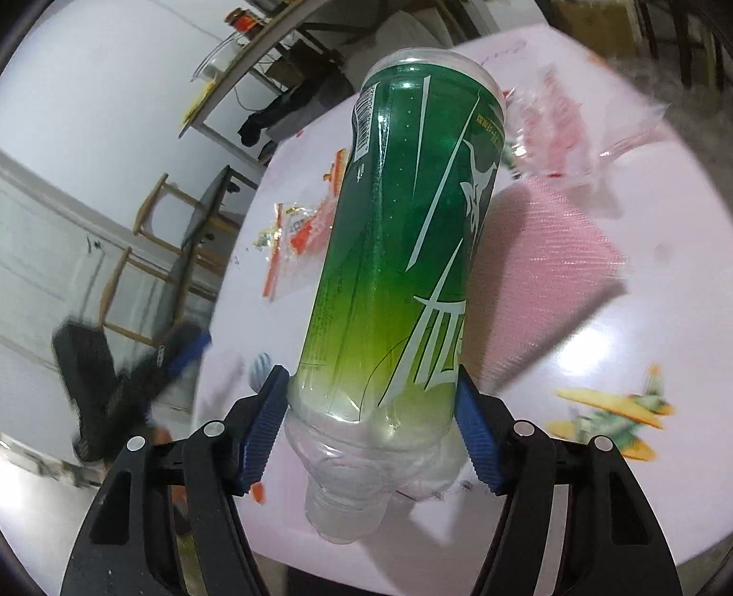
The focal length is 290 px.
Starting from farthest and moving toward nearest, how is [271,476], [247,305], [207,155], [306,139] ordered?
[207,155] → [306,139] → [247,305] → [271,476]

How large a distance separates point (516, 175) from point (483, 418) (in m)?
0.154

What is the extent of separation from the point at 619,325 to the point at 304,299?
0.224m

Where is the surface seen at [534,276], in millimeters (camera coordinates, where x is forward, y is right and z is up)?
(130, 85, 11)

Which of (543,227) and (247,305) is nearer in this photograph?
(543,227)

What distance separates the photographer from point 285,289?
0.270m

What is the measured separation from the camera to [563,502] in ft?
0.254

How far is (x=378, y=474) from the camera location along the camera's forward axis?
85 millimetres

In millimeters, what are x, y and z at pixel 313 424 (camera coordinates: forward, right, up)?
(89, -18, -42)

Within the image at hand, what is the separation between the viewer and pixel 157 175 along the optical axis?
118.1 centimetres

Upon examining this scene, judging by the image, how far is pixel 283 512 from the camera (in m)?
0.167

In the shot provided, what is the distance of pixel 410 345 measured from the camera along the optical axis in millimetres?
89

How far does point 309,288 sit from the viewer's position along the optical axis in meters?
0.245

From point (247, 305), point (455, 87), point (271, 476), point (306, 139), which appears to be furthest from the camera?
point (306, 139)

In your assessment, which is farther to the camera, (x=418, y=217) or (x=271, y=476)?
(x=271, y=476)

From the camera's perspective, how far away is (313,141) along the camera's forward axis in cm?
41.2

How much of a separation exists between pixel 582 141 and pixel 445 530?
24.5cm

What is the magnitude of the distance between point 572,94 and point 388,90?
0.188 metres

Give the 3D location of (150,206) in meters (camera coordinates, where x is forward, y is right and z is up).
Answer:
(1.153, -1.132, 0.477)

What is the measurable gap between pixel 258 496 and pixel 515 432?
0.722 feet

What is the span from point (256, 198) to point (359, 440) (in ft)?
1.562

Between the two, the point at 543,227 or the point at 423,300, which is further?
the point at 543,227

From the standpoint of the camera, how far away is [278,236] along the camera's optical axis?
0.332 metres
